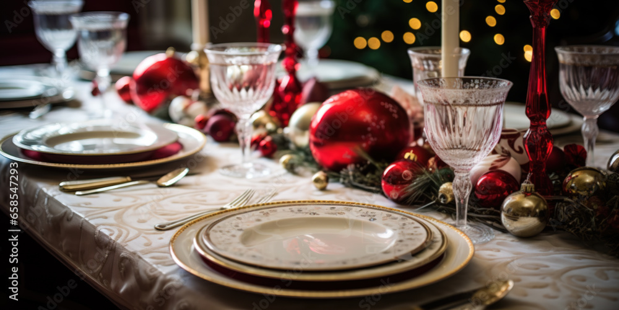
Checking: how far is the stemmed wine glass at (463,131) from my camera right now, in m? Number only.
0.93
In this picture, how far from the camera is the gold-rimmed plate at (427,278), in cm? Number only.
82
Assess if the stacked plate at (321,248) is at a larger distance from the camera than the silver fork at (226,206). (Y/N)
N.
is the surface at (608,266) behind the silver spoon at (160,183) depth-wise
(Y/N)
N.
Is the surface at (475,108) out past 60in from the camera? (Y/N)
N.
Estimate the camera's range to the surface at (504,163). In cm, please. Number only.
104
